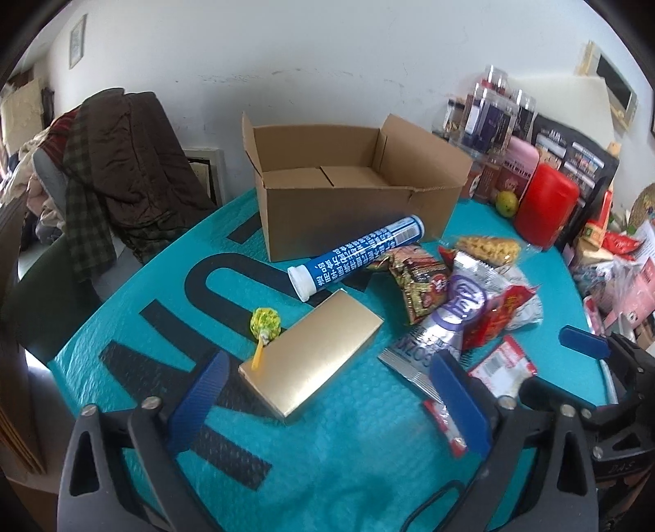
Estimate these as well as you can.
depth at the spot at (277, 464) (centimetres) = 13
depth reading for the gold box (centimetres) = 16
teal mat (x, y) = (163, 287)
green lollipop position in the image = (265, 323)
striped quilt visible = no
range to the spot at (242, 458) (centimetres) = 13
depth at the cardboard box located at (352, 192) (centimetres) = 21
